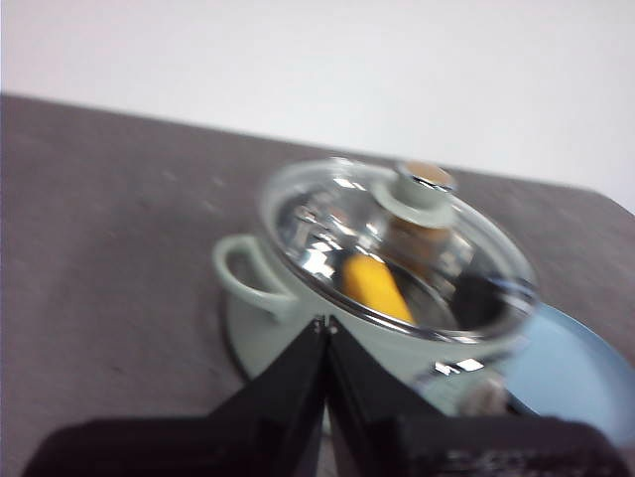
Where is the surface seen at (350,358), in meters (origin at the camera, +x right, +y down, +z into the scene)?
(0.006, 0.027, 0.102)

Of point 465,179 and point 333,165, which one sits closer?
point 333,165

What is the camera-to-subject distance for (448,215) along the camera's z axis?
0.337 metres

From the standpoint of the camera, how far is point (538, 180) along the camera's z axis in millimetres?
1040

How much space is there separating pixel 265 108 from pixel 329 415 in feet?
2.449

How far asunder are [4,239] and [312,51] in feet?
1.750

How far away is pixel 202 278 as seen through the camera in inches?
18.15

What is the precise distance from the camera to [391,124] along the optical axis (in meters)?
0.878

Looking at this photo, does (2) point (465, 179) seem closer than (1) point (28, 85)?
No

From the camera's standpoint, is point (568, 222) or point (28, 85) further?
point (568, 222)

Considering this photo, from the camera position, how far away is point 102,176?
1.855ft

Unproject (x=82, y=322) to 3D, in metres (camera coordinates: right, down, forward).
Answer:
(-0.201, 0.069, 0.377)

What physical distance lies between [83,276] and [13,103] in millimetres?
398

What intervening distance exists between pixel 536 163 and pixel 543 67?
0.741ft

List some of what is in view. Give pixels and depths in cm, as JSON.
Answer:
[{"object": "yellow corn", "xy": [376, 285], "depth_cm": 39.4}]

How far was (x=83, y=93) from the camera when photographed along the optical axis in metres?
0.701

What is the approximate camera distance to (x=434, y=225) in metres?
0.329

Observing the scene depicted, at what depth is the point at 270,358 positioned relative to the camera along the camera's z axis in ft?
1.067
